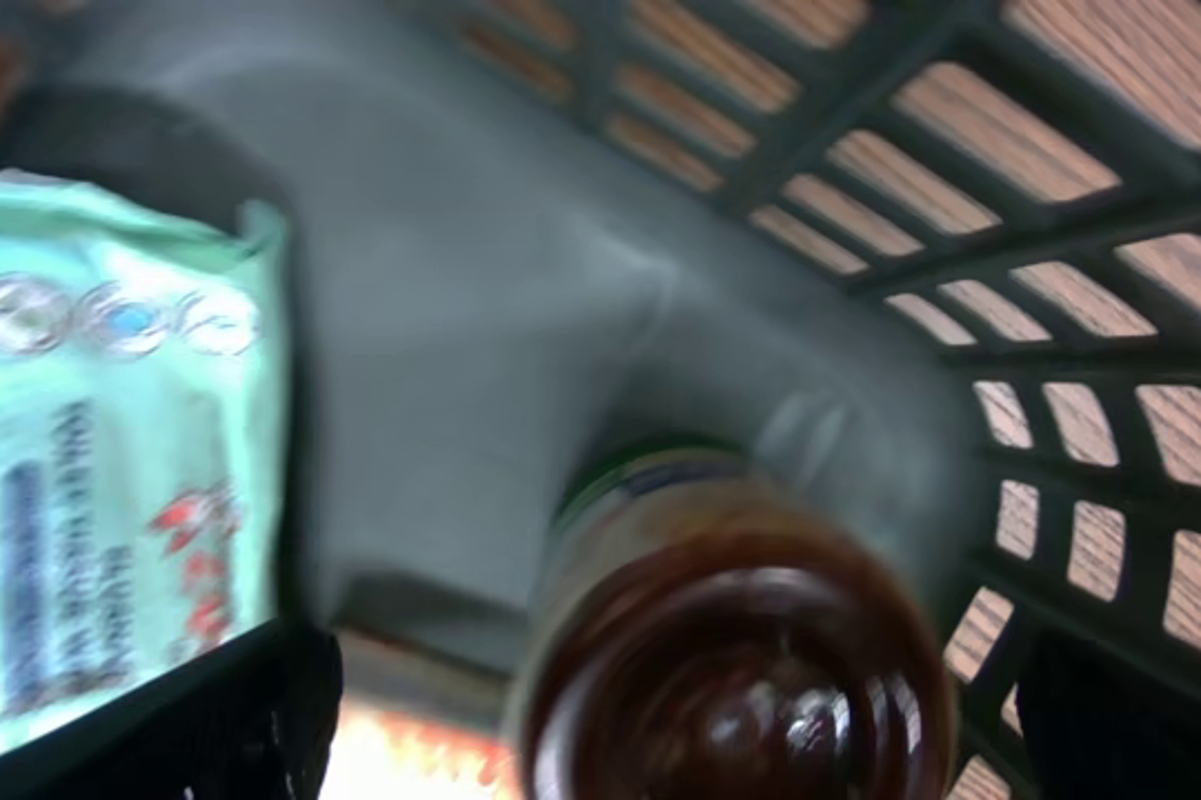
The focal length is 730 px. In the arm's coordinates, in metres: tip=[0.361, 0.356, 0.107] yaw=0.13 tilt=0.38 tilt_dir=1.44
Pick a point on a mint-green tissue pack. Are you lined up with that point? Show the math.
Mint-green tissue pack: pixel (123, 345)
Going straight down, the gripper lands at: (665, 657)
Error right in the image ≈ -0.099 m
Error up in the image ≈ 0.039 m
Image right, in the arm's axes = (cos(yaw), sin(yaw)) = (cos(0.13), sin(0.13)) = (0.992, 0.130)
Image up, in the arm's axes = (-sin(yaw), cos(yaw)) = (-0.130, 0.992)
Move = error right × image right + error up × image up = -0.099 × (0.992, 0.130) + 0.039 × (-0.130, 0.992) = (-0.103, 0.026) m
Goal = tip + move = (0.361, 0.356) + (-0.103, 0.026) = (0.258, 0.382) m
Distance to move = √((-0.103)² + 0.026²) = 0.106 m
Lined up (within 0.02 m)? 0.106 ≥ 0.02, so no
